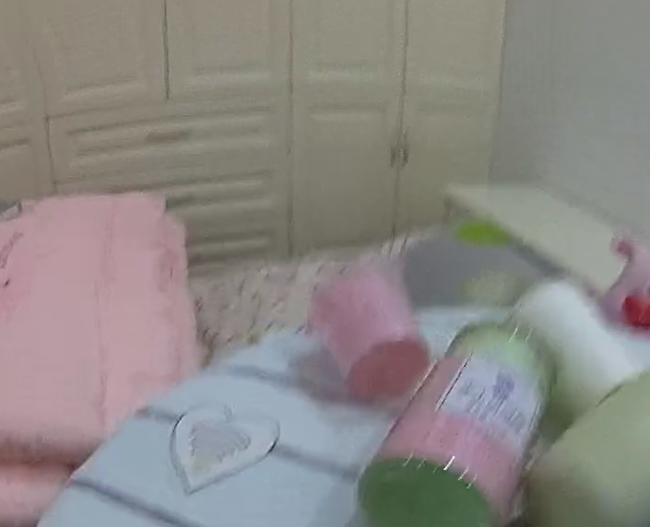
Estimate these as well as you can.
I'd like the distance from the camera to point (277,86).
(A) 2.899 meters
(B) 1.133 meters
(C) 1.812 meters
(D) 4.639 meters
(C)
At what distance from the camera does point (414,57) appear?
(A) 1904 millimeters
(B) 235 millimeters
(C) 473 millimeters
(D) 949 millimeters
(A)
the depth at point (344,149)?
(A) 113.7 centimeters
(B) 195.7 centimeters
(B)
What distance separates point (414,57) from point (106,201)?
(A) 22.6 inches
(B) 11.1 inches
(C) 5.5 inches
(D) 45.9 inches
(D)
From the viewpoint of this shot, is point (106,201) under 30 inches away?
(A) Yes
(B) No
(B)
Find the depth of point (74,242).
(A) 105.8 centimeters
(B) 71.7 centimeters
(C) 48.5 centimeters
(A)
